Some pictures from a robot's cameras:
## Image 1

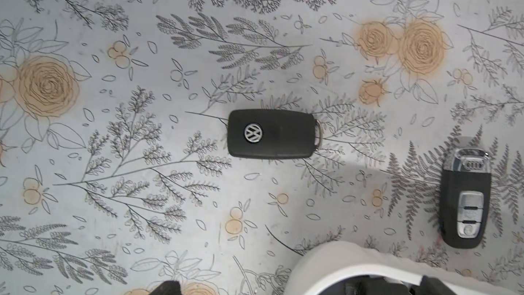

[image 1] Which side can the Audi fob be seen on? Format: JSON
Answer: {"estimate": "right"}
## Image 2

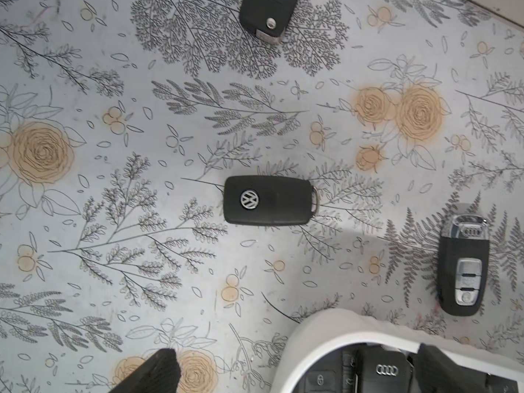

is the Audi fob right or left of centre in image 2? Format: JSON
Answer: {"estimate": "right"}
